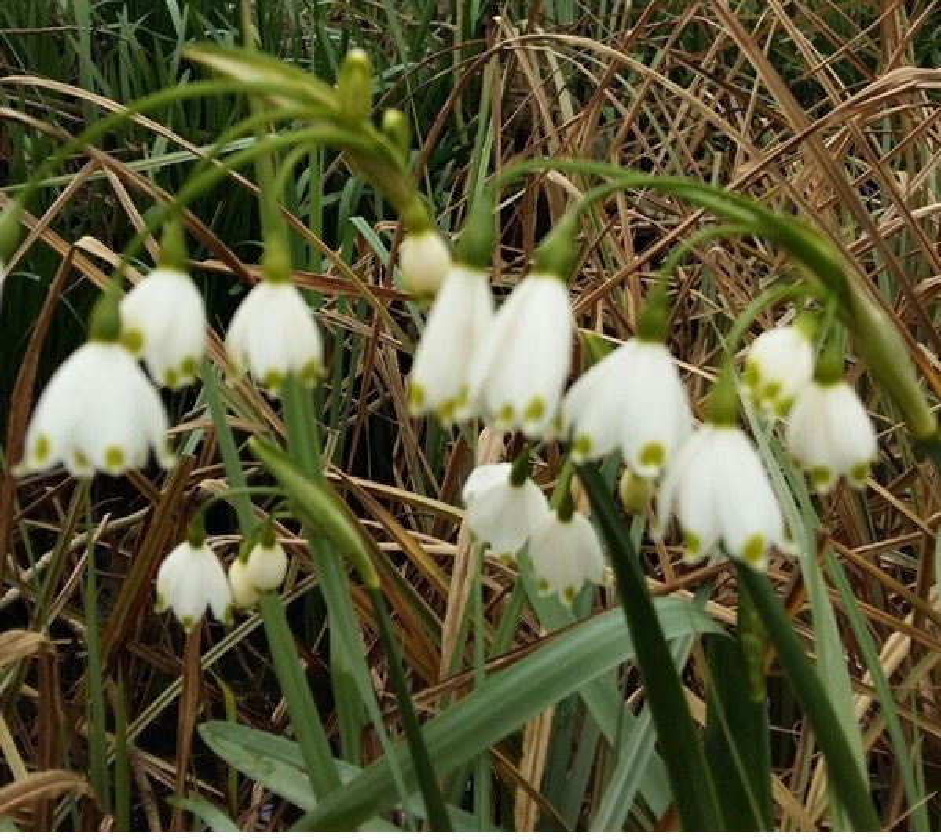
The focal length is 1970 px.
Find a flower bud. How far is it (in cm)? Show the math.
Pixel: (423, 262)
Endpoints: (421, 297), (424, 230)
Apparent span = √((424 − 421)² + (297 − 230)²) = 67 px
Actual span ≈ 1.0 cm
Depth = focal length × actual span ÷ apparent span = 1970 × 1.0 ÷ 67 = 29.4 cm
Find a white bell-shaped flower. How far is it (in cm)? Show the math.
Pixel: (525, 357)
Endpoints: (508, 430), (544, 273)
Apparent span = √((544 − 508)² + (430 − 273)²) = 161 px
Actual span ≈ 2.3 cm
Depth = focal length × actual span ÷ apparent span = 1970 × 2.3 ÷ 161 = 28.1 cm
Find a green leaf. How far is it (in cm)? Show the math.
Pixel: (503, 708)
Endpoints: (299, 828), (682, 602)
Apparent span = √((682 − 299)² + (828 − 602)²) = 445 px
Actual span ≈ 8.7 cm
Depth = focal length × actual span ÷ apparent span = 1970 × 8.7 ÷ 445 = 38.5 cm
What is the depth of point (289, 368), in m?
0.30
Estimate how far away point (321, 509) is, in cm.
33.6
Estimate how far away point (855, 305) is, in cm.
32.0
